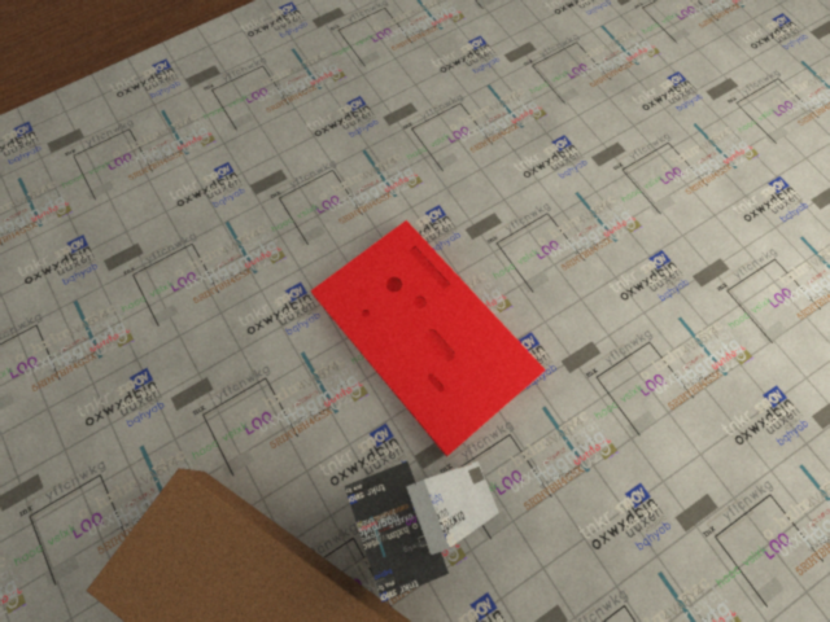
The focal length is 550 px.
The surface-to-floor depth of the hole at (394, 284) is 0.01 metres.
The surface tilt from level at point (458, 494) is 64°.
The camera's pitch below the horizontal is 71°.
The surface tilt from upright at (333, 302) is 90°.
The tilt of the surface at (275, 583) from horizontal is 0°.
